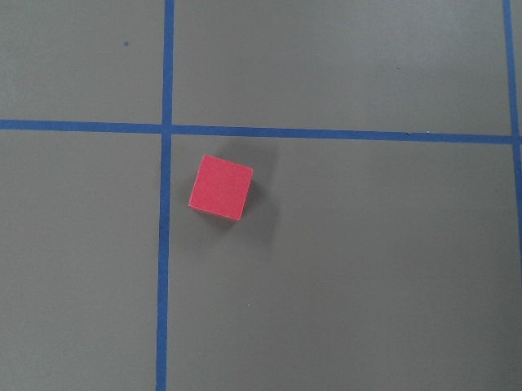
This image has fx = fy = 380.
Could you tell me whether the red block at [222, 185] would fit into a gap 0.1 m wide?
Yes
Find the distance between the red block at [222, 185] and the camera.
0.351 m
